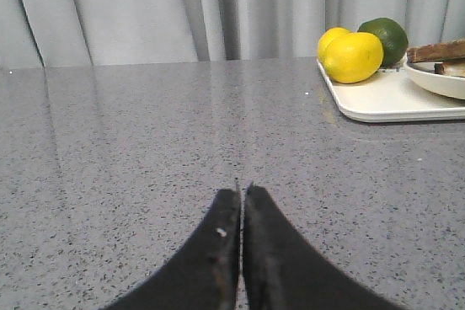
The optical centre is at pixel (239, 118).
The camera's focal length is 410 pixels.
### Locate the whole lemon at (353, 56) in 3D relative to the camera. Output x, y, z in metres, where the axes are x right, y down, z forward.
(0.138, -0.074, 0.499)

